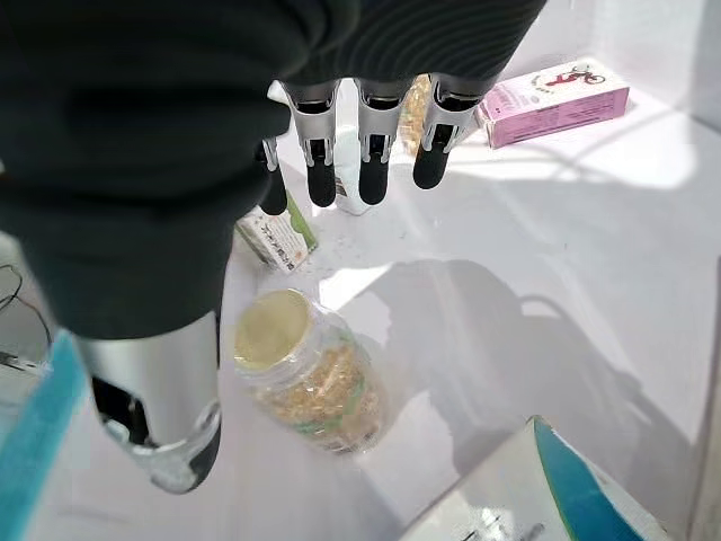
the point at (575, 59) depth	32.8 centimeters
